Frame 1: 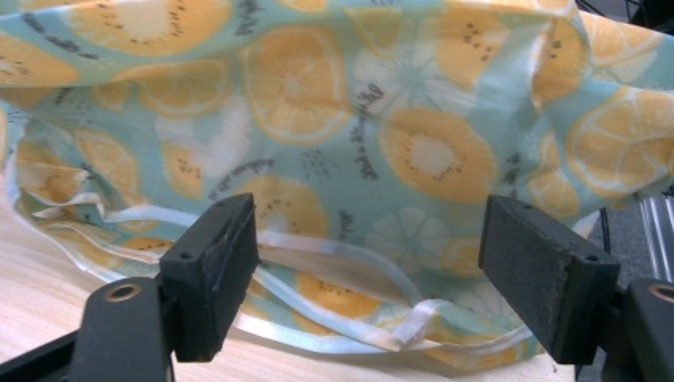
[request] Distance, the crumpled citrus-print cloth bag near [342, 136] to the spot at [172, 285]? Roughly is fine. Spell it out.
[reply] seventy-eight millimetres
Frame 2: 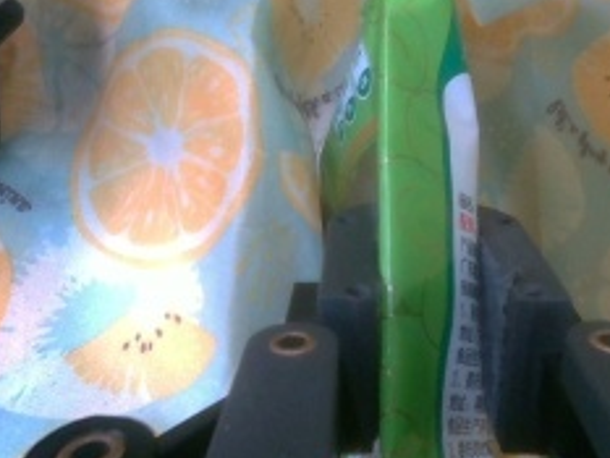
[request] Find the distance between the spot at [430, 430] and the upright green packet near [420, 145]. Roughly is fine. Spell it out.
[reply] thirty-nine millimetres
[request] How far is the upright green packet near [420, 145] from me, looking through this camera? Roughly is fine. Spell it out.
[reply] eighty millimetres
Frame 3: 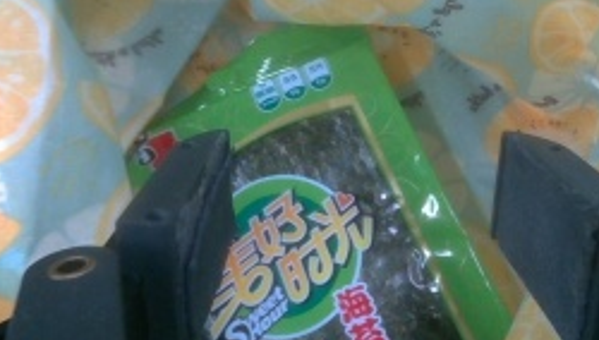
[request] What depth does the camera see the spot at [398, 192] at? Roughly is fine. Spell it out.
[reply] one hundred sixty-three millimetres
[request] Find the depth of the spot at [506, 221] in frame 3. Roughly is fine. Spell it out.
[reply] ninety-nine millimetres
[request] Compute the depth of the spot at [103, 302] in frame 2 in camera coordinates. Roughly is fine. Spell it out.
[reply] one hundred twenty-nine millimetres
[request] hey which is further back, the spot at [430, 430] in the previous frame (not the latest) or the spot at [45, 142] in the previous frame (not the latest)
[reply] the spot at [45, 142] in the previous frame (not the latest)
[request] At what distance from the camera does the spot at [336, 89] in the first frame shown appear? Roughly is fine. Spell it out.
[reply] one hundred twenty millimetres
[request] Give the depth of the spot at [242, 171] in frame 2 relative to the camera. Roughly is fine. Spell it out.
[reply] one hundred thirty-three millimetres
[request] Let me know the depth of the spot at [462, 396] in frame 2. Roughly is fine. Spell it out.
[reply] seventy-seven millimetres
